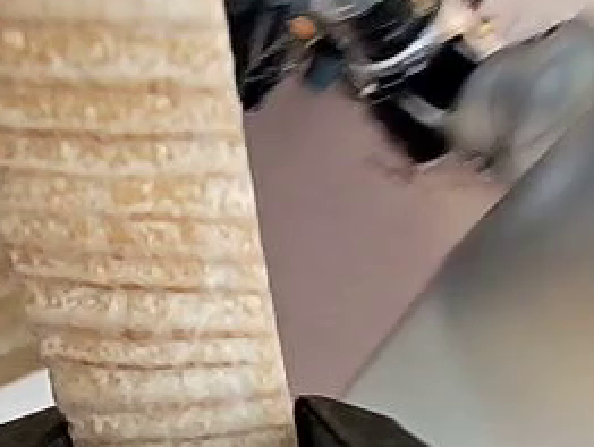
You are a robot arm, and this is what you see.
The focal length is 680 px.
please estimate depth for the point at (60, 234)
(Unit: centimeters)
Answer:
The depth is 7.6 cm.
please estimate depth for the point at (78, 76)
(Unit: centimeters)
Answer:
The depth is 7.3 cm.
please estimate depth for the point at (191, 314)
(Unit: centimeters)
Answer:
The depth is 8.1 cm.
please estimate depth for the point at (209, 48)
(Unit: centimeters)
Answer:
The depth is 7.7 cm.
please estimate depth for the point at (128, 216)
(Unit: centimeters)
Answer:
The depth is 7.7 cm.
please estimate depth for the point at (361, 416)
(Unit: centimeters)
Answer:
The depth is 8.4 cm.
